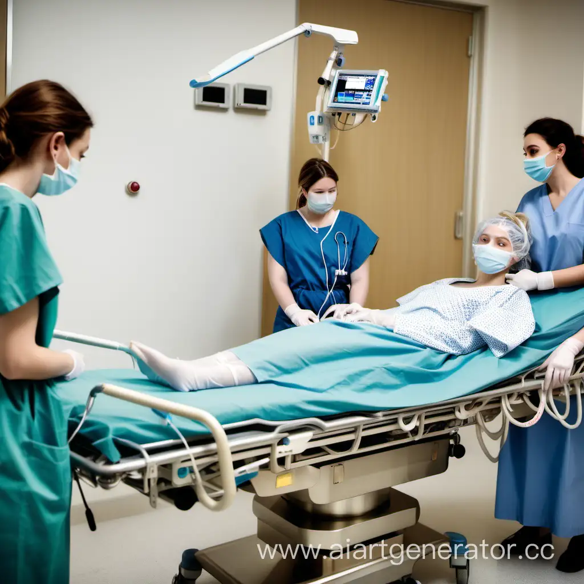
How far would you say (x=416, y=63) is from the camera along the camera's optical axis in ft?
12.1

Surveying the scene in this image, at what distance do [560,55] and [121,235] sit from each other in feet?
8.08

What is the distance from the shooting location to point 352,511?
199 cm

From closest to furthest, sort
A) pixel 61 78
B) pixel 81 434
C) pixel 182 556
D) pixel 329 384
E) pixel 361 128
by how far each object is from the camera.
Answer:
pixel 81 434
pixel 329 384
pixel 182 556
pixel 61 78
pixel 361 128

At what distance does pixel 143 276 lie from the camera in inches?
123

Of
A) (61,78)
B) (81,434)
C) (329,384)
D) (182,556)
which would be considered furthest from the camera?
(61,78)

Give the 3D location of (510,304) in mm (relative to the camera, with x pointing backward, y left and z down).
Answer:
(-2146, -676, 38)

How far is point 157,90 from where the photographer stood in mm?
3062

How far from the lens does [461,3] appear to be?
3.73 meters

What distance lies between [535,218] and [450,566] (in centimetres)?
117

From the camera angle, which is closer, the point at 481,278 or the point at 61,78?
the point at 481,278

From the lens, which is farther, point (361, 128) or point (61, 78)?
point (361, 128)

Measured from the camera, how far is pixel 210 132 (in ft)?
10.5

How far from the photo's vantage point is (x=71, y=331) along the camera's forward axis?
2967 millimetres

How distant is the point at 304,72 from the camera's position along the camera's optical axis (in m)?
3.37

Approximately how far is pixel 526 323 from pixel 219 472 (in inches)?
42.4

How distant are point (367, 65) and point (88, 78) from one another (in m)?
1.41

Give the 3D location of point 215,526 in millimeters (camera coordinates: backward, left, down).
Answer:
(-2566, 281, 867)

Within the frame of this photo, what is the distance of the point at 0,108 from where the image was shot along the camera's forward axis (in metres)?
1.35

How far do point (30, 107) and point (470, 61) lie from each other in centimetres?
308

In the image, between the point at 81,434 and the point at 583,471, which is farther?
the point at 583,471

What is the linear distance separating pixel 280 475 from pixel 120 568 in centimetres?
90

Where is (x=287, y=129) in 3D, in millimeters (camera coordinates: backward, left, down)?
(-3355, 23, -784)
